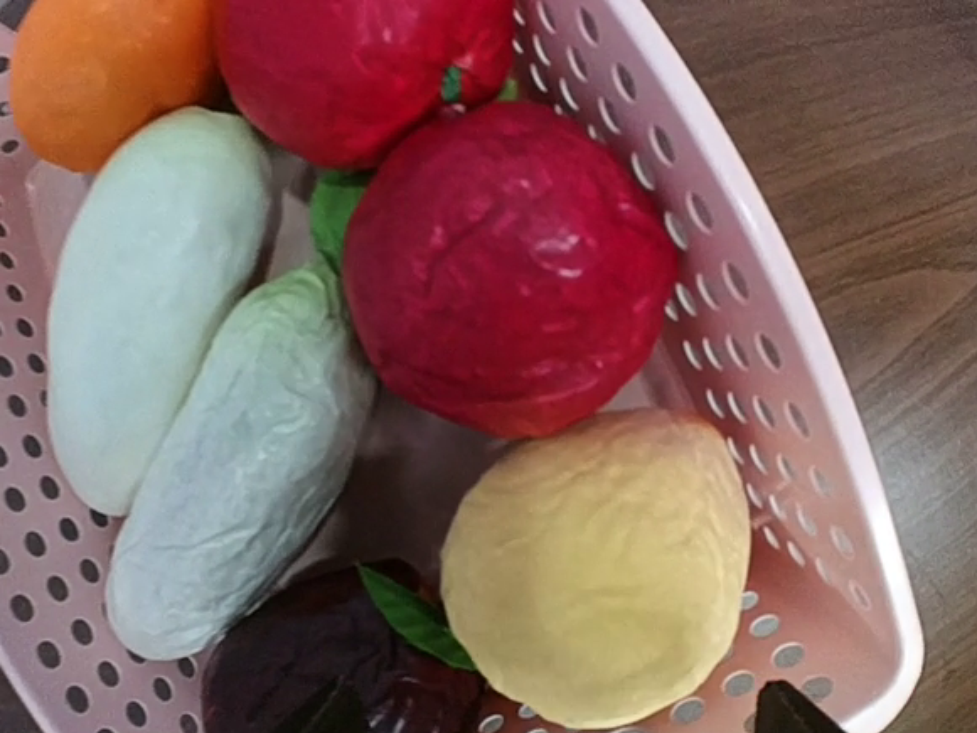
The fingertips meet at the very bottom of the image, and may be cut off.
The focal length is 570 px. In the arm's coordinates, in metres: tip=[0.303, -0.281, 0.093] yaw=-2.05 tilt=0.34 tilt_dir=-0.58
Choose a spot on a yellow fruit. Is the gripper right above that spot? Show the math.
Yellow fruit: pixel (597, 551)
Where the gripper would land: (556, 679)
Error right in the image ≈ 0.008 m
Error up in the image ≈ 0.027 m
Image right, in the arm's axes = (cos(yaw), sin(yaw)) = (cos(-2.05), sin(-2.05)) = (-0.461, -0.887)
Image up, in the arm's axes = (-sin(yaw), cos(yaw)) = (0.887, -0.461)
Move = error right × image right + error up × image up = 0.008 × (-0.461, -0.887) + 0.027 × (0.887, -0.461) = (0.020, -0.020) m
Target = tip + move = (0.303, -0.281) + (0.020, -0.020) = (0.323, -0.301) m
Length of the move = √(0.020² + (-0.020)²) = 0.028 m
Lined up (within 0.02 m)? 0.028 ≥ 0.02, so no
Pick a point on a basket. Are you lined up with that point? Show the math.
Basket: pixel (103, 703)
Where the gripper would land: (556, 679)
Error right in the image ≈ -0.131 m
Error up in the image ≈ -0.031 m
Image right, in the arm's axes = (cos(yaw), sin(yaw)) = (cos(-2.05), sin(-2.05)) = (-0.461, -0.887)
Image up, in the arm's axes = (-sin(yaw), cos(yaw)) = (0.887, -0.461)
Move = error right × image right + error up × image up = -0.131 × (-0.461, -0.887) + (-0.031) × (0.887, -0.461) = (0.033, 0.130) m
Target = tip + move = (0.303, -0.281) + (0.033, 0.130) = (0.336, -0.151) m
Length of the move = √(0.033² + 0.130²) = 0.134 m
Lined up (within 0.02 m)? 0.134 ≥ 0.02, so no
